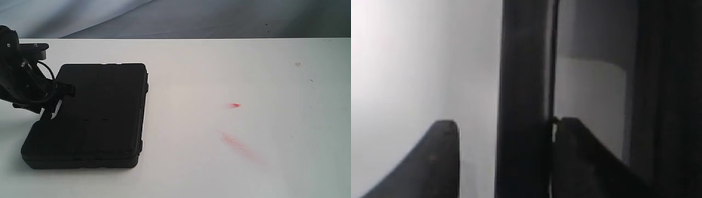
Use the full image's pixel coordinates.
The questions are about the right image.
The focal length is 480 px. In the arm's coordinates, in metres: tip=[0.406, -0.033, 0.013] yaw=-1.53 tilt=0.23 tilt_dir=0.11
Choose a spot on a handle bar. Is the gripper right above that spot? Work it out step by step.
Handle bar: at (522, 29)
Where the gripper would land: (507, 173)
Offset right in the picture ≈ 0.003 m
Offset up in the picture ≈ 0.036 m
Picture right, in the arm's axes = (cos(yaw), sin(yaw)) = (cos(-1.53), sin(-1.53)) = (0.041, -0.999)
Picture up, in the arm's axes = (-sin(yaw), cos(yaw)) = (0.999, 0.041)
Move = offset right · picture right + offset up · picture up = 0.003 · (0.041, -0.999) + 0.036 · (0.999, 0.041) = (0.036, -0.002) m
Target = tip + move = (0.406, -0.033) + (0.036, -0.002) = (0.442, -0.035) m
Length of the move = √(0.036² + (-0.002)²) = 0.036 m
Lined up (within 0.02 m)? 0.036 ≥ 0.02, so no
